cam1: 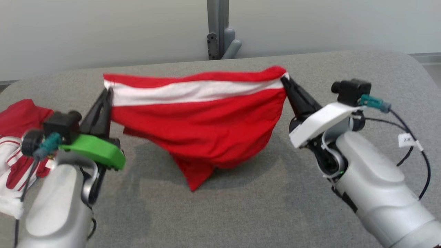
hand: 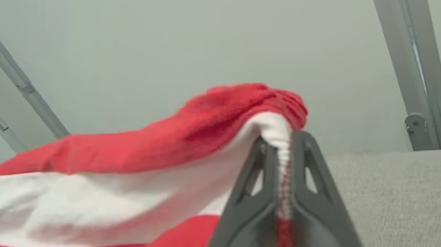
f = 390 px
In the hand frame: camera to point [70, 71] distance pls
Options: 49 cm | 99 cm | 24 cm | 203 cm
99 cm
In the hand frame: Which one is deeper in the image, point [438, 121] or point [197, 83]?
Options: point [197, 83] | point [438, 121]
point [197, 83]
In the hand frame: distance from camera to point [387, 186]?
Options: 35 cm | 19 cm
35 cm
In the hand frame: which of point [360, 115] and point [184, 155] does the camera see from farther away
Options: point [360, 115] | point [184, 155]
point [360, 115]
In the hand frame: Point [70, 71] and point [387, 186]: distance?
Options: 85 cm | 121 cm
85 cm
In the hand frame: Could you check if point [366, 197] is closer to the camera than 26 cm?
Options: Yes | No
No
